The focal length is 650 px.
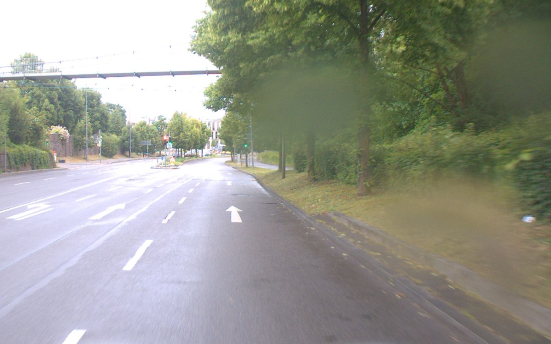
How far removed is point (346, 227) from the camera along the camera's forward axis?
13.0 metres

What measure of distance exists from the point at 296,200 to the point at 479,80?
37.7 ft

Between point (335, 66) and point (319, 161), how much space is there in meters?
5.42

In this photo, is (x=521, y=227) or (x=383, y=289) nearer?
(x=383, y=289)

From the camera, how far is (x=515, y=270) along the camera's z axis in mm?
6998

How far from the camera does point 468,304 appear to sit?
248 inches

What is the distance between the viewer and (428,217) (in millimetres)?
11758

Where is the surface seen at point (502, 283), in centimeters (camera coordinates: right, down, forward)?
(219, 102, 649)

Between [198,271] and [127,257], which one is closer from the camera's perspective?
[198,271]

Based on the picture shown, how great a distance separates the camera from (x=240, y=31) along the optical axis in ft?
57.7

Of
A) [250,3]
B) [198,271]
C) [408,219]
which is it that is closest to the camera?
[198,271]

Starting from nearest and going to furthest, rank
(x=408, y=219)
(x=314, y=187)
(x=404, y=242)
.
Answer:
1. (x=404, y=242)
2. (x=408, y=219)
3. (x=314, y=187)

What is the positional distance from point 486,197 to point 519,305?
5.50 meters

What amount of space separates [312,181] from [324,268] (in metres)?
17.4

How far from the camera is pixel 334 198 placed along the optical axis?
17.9 m

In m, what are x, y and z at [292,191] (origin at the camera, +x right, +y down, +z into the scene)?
(0.63, 0.72, 24.92)

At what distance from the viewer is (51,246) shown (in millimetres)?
10845

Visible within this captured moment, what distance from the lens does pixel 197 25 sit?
81.0 ft

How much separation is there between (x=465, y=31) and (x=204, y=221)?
8.38m

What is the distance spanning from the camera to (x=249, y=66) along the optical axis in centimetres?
2383

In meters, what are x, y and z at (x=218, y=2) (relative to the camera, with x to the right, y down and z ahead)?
(-1.42, -4.01, 16.03)

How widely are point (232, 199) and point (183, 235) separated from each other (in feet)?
35.2

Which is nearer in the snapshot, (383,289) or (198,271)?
(383,289)
